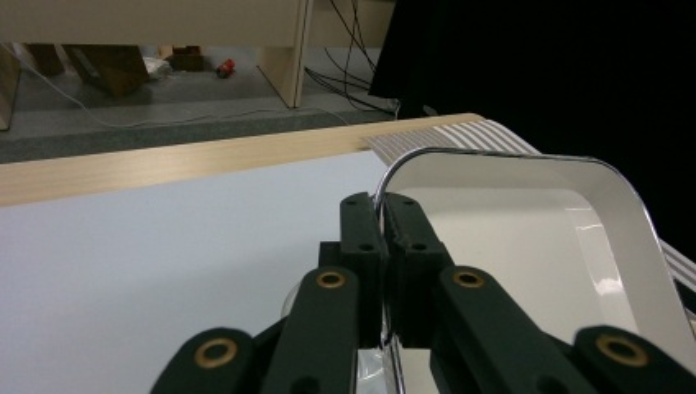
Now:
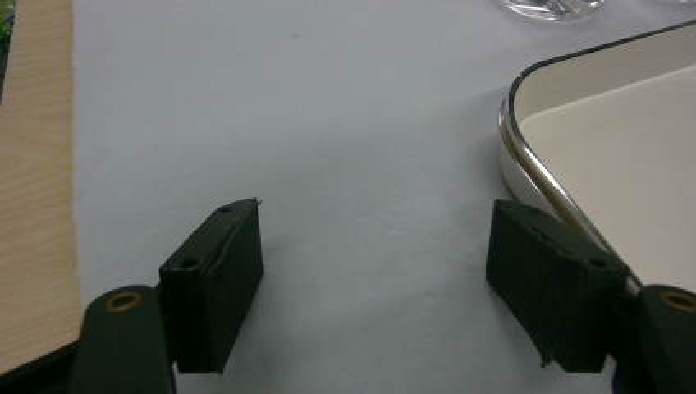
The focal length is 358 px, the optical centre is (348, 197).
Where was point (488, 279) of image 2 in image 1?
out of view
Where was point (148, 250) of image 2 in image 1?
out of view
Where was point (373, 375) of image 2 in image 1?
out of view
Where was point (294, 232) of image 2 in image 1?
out of view
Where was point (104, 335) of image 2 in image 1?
on the gripper
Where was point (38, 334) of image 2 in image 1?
out of view
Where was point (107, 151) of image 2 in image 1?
out of view
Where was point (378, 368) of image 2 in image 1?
out of view
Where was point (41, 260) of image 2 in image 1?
out of view
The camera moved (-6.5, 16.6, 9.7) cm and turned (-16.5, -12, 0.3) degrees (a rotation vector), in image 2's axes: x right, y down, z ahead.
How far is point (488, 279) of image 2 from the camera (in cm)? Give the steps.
In image 1: out of view, so can't triangulate
Depth ≈ 11.4 cm
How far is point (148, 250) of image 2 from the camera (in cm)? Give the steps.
In image 1: out of view, so can't triangulate
Depth ≈ 11.6 cm
